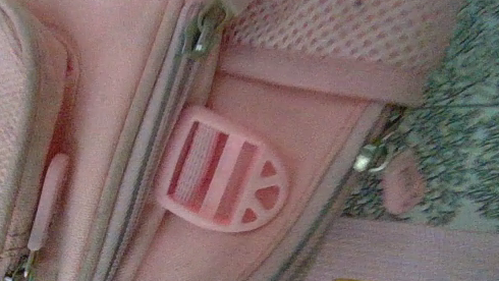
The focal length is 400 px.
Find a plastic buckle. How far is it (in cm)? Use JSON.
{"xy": [222, 170], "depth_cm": 12.1}
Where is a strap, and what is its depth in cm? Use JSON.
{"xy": [413, 264], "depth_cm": 13.1}
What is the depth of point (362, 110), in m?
0.109
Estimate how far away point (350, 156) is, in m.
0.113
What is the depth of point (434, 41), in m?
0.104
